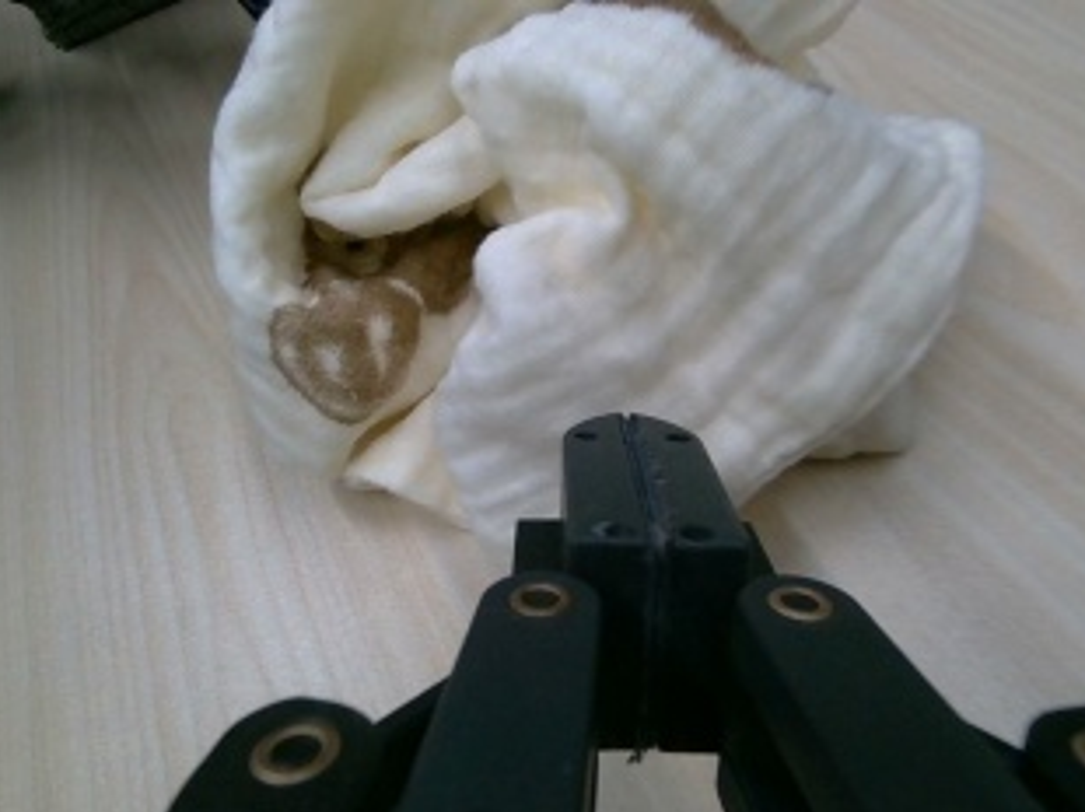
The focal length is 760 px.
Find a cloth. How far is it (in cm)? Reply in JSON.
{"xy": [733, 218], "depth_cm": 11.5}
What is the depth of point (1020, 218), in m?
0.162
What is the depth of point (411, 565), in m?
0.144
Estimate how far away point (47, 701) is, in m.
0.142
